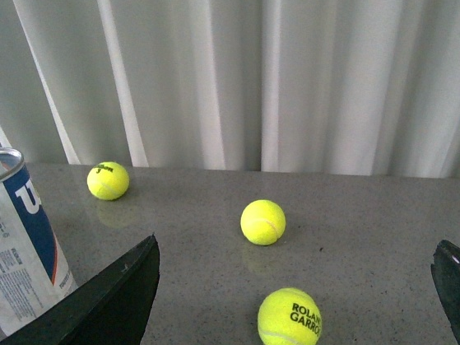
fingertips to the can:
0.30m
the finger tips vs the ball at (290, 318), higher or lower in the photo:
higher
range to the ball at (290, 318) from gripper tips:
0.25m
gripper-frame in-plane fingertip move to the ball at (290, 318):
right: 0.02m, down: 0.21m
